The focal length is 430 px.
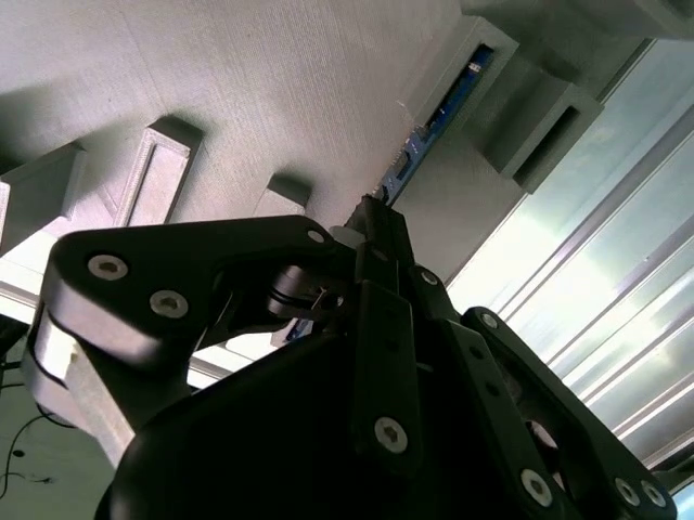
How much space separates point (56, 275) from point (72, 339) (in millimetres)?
11

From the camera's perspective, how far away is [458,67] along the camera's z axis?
0.13 meters

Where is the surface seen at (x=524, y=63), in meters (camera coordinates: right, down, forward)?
(0.063, -0.068, 0.151)

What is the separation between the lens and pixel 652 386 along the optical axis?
9.46 inches

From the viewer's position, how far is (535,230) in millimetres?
190

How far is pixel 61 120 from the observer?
16.2 centimetres

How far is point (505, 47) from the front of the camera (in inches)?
4.96

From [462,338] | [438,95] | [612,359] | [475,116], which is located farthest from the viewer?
[612,359]

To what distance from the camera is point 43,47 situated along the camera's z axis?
0.489 feet

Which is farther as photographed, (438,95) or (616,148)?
(616,148)

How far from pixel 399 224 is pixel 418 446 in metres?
0.09

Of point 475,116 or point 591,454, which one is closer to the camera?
point 591,454

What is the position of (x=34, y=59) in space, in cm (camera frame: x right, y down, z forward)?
(-11.1, -7.0, 15.1)

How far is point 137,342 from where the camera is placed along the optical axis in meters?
0.07

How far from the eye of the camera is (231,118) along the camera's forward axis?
0.16m

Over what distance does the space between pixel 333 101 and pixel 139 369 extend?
0.392 ft

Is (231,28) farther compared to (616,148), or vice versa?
(616,148)

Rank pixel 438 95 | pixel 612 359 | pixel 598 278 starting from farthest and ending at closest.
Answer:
pixel 612 359 → pixel 598 278 → pixel 438 95

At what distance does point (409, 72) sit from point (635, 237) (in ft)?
0.42

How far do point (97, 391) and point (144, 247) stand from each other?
0.03m

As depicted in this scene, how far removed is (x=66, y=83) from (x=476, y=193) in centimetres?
16.2

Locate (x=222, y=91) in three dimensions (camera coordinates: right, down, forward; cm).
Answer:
(-4.5, -6.0, 15.6)

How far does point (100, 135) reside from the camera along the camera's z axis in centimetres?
16.5
